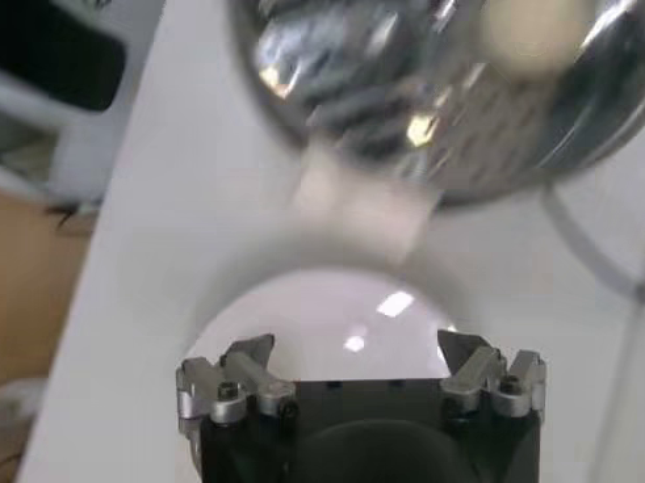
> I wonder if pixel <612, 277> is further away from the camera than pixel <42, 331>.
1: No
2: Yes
1: No
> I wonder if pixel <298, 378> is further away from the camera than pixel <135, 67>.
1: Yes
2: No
2: No
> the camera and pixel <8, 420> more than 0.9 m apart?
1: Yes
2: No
1: Yes
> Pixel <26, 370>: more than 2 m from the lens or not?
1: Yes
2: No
2: No
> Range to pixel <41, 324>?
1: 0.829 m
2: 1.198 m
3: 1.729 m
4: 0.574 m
2: 1.198 m
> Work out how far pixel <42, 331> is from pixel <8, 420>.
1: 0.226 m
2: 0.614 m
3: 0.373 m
1: 0.226 m
